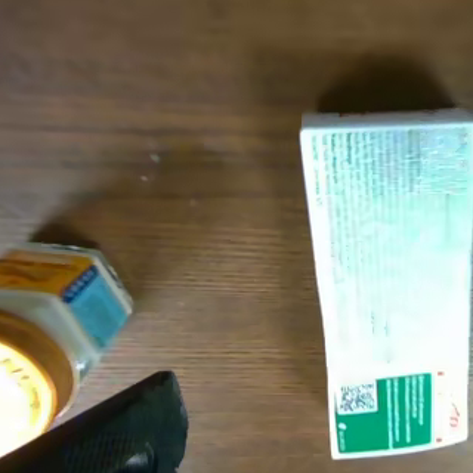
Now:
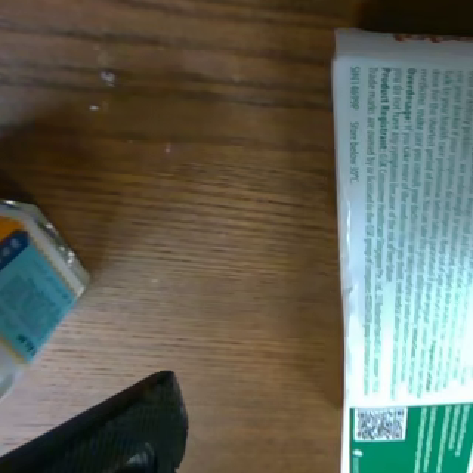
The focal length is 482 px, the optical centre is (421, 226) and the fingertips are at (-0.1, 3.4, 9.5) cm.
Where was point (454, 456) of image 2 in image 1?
[418, 424]
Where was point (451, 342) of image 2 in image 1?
[400, 320]
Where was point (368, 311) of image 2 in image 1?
[337, 300]
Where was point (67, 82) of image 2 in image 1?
[126, 162]
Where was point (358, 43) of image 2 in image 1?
[316, 120]
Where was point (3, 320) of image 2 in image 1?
[86, 322]
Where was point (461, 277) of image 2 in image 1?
[400, 271]
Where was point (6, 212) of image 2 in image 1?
[82, 253]
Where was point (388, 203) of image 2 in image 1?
[342, 219]
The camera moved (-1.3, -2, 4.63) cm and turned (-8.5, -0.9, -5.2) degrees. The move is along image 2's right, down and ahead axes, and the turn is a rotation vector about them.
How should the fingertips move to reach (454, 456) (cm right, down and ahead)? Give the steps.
Same point in image 1: (418, 424)
Lens distortion: small
Without the rotation = (418, 424) rotated by (8.5, 0.9, 5.2) degrees = (412, 344)
Shift in y = 344 - 456 = -112 px
Pixels from centre = 344 - 226 = 118 px
Depth = (focal length × move down - pixels from centre × move ahead) / shift = (482 × (-2) - 118 × 4.63) / (-112) = (-964 - 546.34) / (-112) = -1510.34 / (-112) = 13.5 cm
Right of the camera = (x - centre x) × depth / focal length = (454 - 421) × 13.5 / 482 = 0.9 cm
Down from the camera = (y - centre y) × depth / focal length = (456 - 226) × 13.5 / 482 = 6.4 cm
From the fingertips = (right, down, depth) - fingertips = (0.9, 6.4, 13.5) - (-0.1, 3.4, 9.5) = (1.0, 3.0, 4.0) cm
Between the fingers? no
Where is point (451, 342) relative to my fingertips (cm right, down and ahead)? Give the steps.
Same point in image 1: (400, 320)
Lens distortion: small
Without the rotation = (400, 320) rotated by (8.5, 0.9, 5.2) degrees = (403, 246)
Shift in y = 246 - 342 = -96 px
Pixels from centre = 246 - 226 = 20 px
Depth = (focal length × move down - pixels from centre × move ahead) / shift = (482 × (-2) - 20 × 4.63) / (-96) = (-964 - 92.6) / (-96) = -1056.6 / (-96) = 11.0 cm
Right of the camera = (x - centre x) × depth / focal length = (451 - 421) × 11.0 / 482 = 0.7 cm
Down from the camera = (y - centre y) × depth / focal length = (342 - 226) × 11.0 / 482 = 2.6 cm
From the fingertips = (right, down, depth) - fingertips = (0.7, 2.6, 11.0) - (-0.1, 3.4, 9.5) = (0.8, -0.8, 1.5) cm
Between the fingers? no
